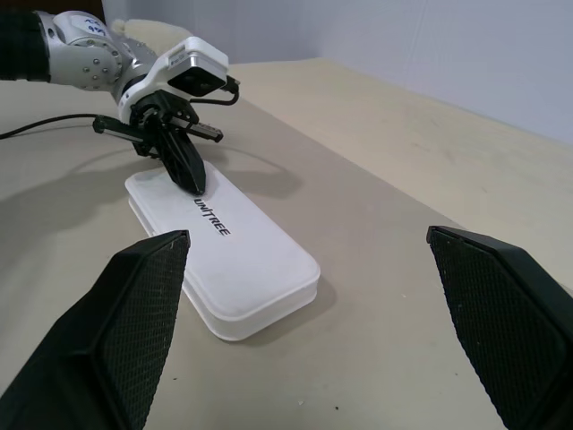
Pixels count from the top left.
**I want to know how far the point at (203, 46) is from the camera. Use a full sentence.**
In this image, the depth of the point at (203, 46) is roughly 30.3cm.

**the point at (43, 180) vs the point at (313, 140), which is further away
Use a full sentence.**
Between the point at (43, 180) and the point at (313, 140), the one lying at greater depth is the point at (313, 140).

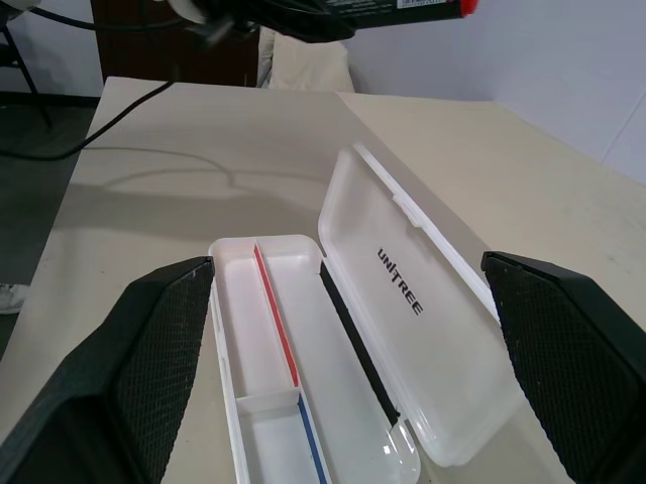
**I want to know how far the point at (583, 229) is from the camera. Use a full sentence.**
In this image, the depth of the point at (583, 229) is roughly 49.7cm.

**the point at (180, 183) vs the point at (98, 221), which is further away
Use a full sentence.**
Between the point at (180, 183) and the point at (98, 221), the one lying at greater depth is the point at (180, 183).

